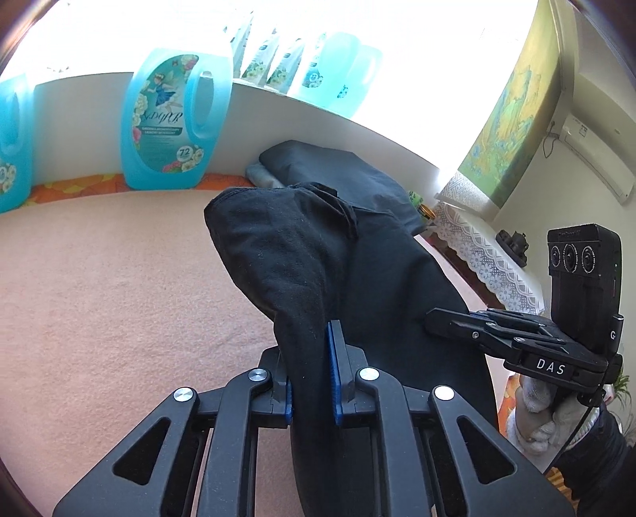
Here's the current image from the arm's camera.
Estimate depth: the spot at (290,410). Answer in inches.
2.6 inches
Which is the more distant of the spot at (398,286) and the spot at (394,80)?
The spot at (394,80)
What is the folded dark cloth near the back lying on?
It is lying on the pink padded surface, by the curved wall under the window.
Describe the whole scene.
A gripper with two dark jaws is at a piece of black clothing over a pink fabric surface, with a folded dark cloth behind it. Blue bottles with floral labels stand near a bright window, and a patterned green and yellow blind hangs to the right. On the right side, a gloved hand is near a second black device marked DAS, and a white air conditioner is on the wall.
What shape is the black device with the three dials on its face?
It is a boxy, rectangular block with three round dials.
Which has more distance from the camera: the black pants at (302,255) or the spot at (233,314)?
The spot at (233,314)
